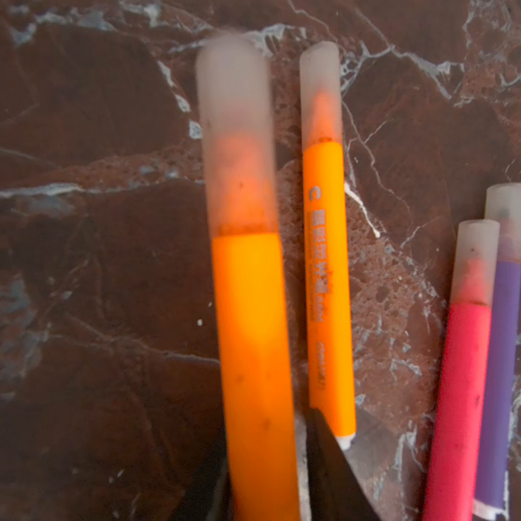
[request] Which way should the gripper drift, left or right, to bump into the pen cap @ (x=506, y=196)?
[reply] Right
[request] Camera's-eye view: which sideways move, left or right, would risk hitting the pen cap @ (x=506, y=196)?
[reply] Right
